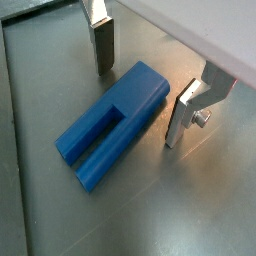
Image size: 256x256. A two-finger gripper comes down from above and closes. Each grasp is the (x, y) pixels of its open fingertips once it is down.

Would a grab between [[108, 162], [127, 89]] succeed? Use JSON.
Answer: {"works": false, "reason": "too_narrow"}

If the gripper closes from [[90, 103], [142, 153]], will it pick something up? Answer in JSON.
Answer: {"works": true}

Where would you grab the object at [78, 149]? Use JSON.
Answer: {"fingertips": [[96, 98], [146, 148]]}

